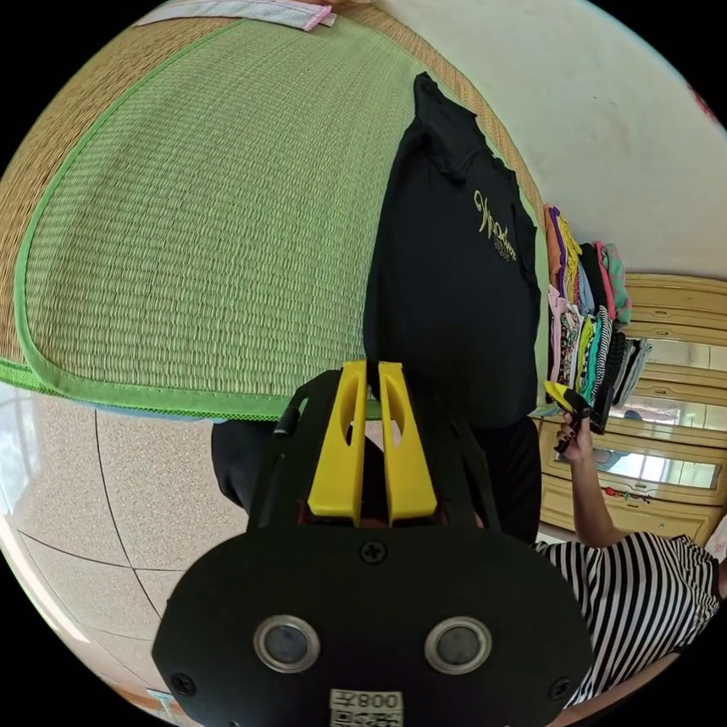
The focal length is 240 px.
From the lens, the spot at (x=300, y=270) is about 17 centimeters away.
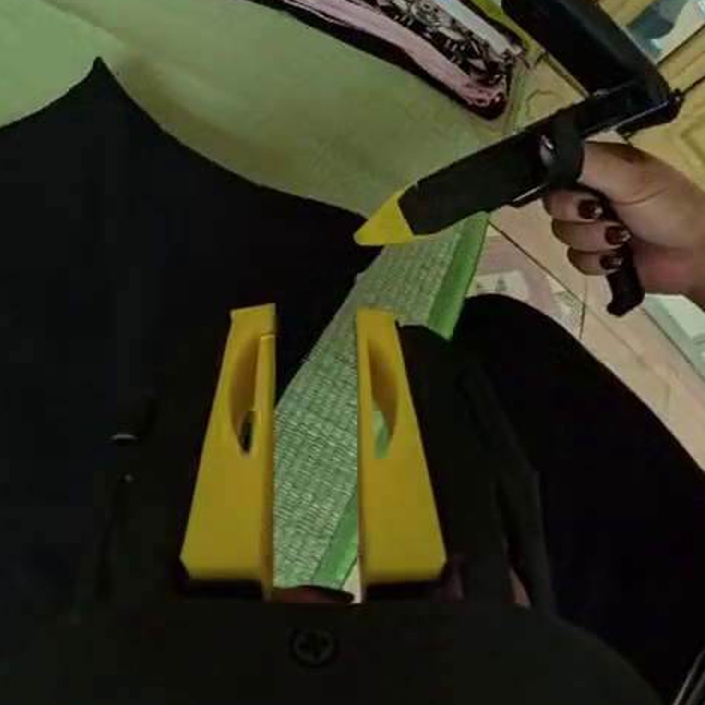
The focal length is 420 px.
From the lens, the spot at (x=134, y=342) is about 26 centimeters away.
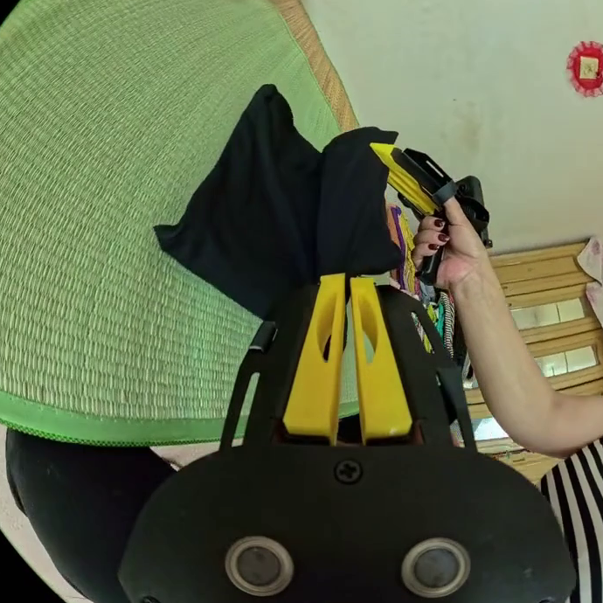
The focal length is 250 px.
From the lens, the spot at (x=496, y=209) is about 110 centimeters away.
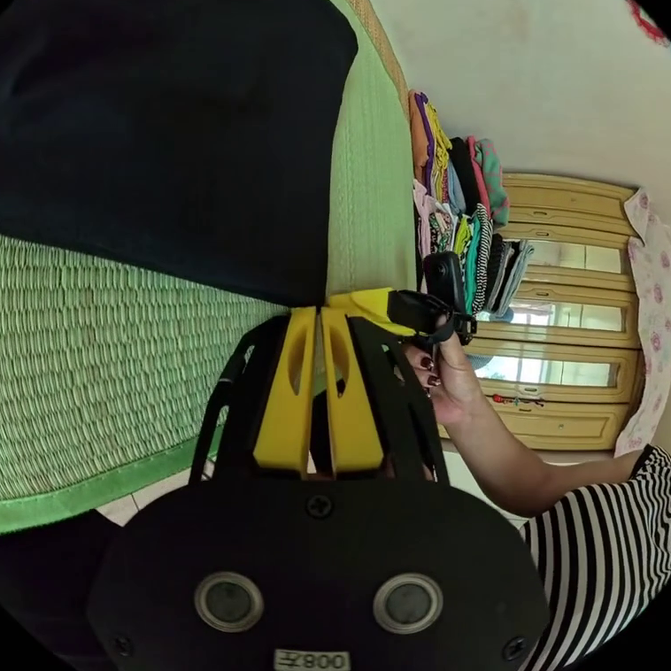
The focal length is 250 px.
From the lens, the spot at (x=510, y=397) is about 141 centimeters away.
